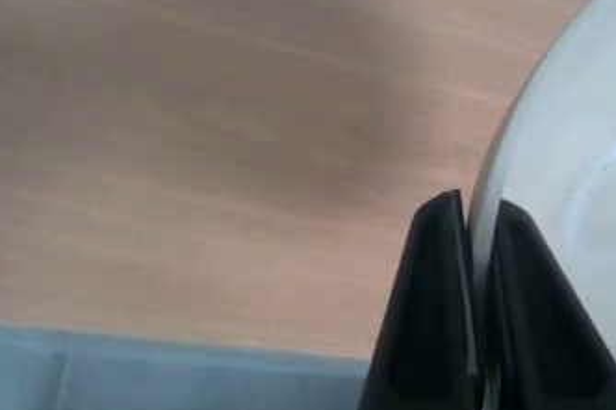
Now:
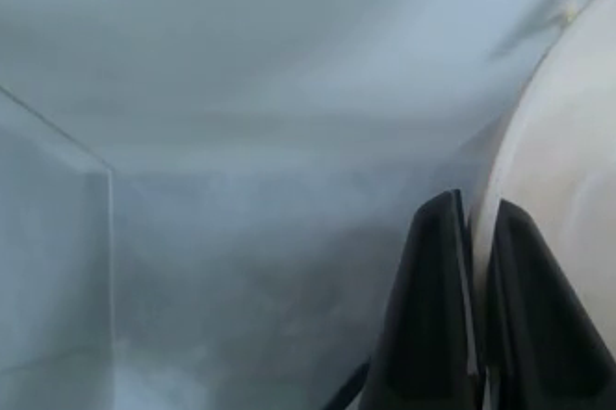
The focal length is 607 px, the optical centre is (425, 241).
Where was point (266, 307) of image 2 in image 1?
out of view
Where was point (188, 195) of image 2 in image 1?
[139, 373]
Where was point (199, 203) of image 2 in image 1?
[148, 381]
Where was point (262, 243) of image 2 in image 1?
out of view
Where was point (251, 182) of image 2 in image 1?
[198, 367]
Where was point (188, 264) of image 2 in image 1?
out of view
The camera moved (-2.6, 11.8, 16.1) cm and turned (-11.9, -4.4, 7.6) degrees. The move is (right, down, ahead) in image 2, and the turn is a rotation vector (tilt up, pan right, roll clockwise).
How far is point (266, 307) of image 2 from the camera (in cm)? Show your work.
Same point in image 1: out of view, so can't triangulate
Estimated depth ≈ 84.3 cm
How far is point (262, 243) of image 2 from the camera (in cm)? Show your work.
Same point in image 1: out of view, so can't triangulate
Estimated depth ≈ 83.7 cm
